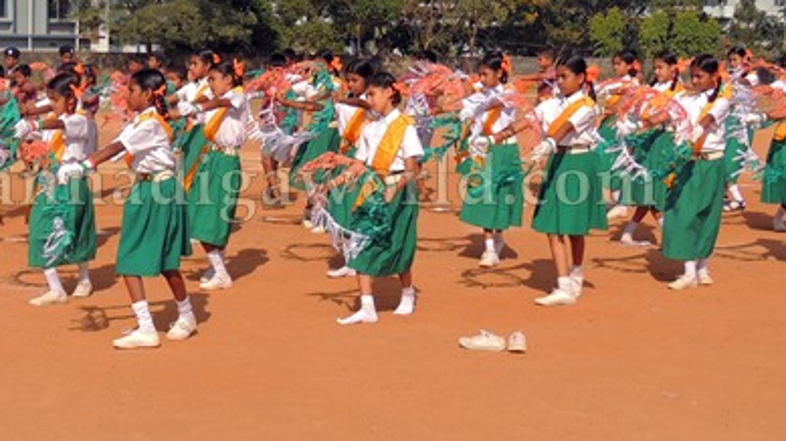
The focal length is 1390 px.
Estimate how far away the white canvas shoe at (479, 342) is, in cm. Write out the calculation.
Edge pixels: (459, 339), (505, 342)
Real span across the view ≈ 29.5 cm
Span in pixels = √((505 - 459)² + (342 - 339)²) = 46 px
Depth = focal length · real span / span in pixels = 1390 · 29.5 / 46 = 891.4 cm
